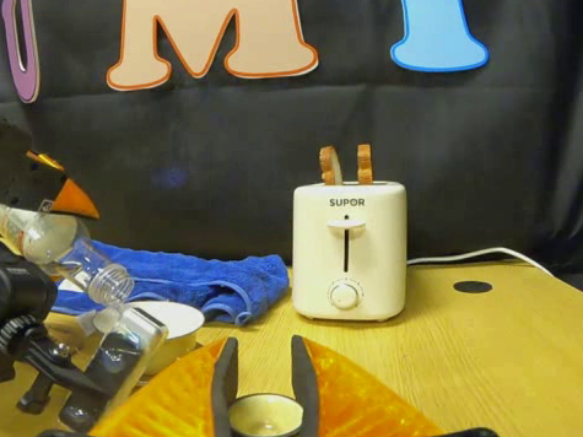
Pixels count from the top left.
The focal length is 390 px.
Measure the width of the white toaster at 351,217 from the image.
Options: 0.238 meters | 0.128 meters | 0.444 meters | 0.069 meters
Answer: 0.128 meters
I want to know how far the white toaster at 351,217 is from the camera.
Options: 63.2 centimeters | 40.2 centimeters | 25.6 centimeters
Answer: 40.2 centimeters
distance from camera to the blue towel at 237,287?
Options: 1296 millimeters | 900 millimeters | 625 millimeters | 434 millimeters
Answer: 434 millimeters
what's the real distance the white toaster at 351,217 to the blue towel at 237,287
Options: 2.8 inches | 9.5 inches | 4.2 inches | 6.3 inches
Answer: 6.3 inches
